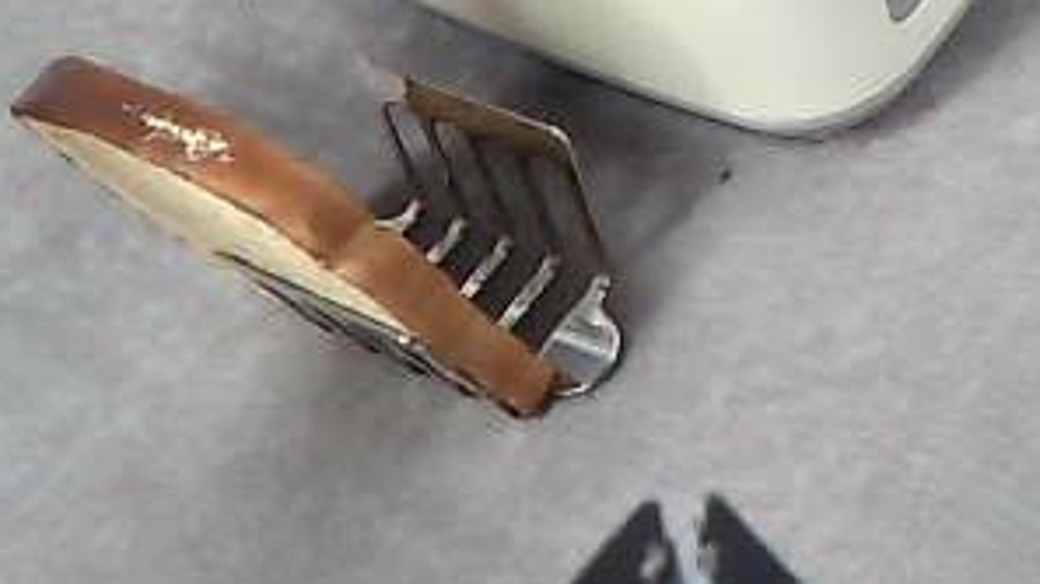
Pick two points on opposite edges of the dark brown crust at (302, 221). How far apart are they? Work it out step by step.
Actual size ≈ 15.6 cm
Endpoints: (46, 69), (555, 372)
Apparent size = √((555 − 46)² + (372 − 69)²) = 592 px
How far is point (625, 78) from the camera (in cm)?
48.7
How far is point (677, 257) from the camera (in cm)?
47.4
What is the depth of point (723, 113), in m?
0.470
